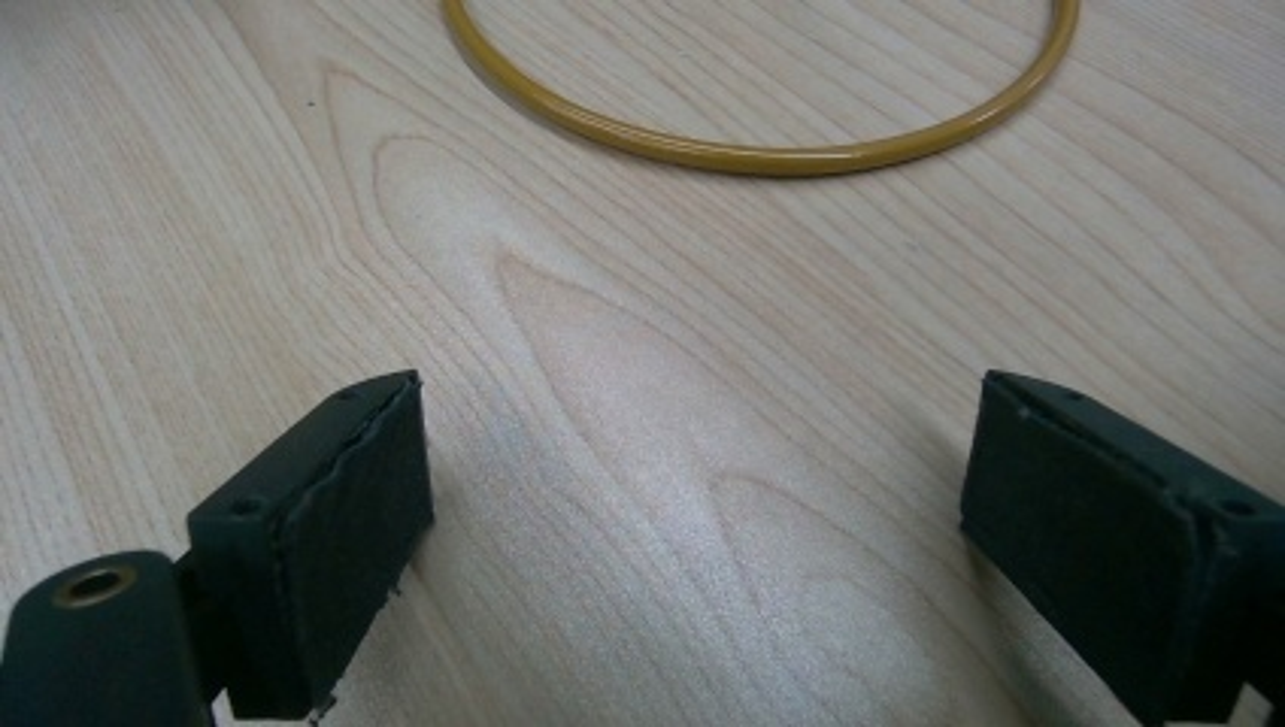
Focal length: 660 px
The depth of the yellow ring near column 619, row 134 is 5.3 inches.
